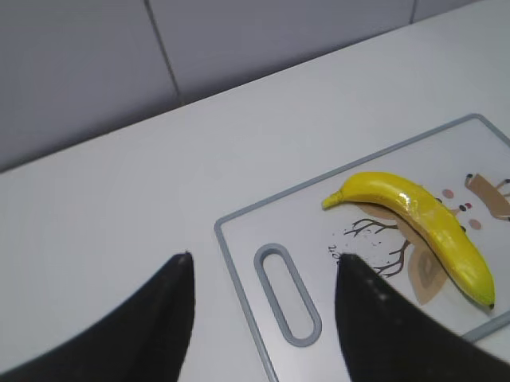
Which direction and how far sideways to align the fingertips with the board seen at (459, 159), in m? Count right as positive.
+0.231
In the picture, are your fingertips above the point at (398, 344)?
yes
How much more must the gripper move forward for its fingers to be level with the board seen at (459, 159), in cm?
33.8
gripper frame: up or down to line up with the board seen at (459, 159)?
down
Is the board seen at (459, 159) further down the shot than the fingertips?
no
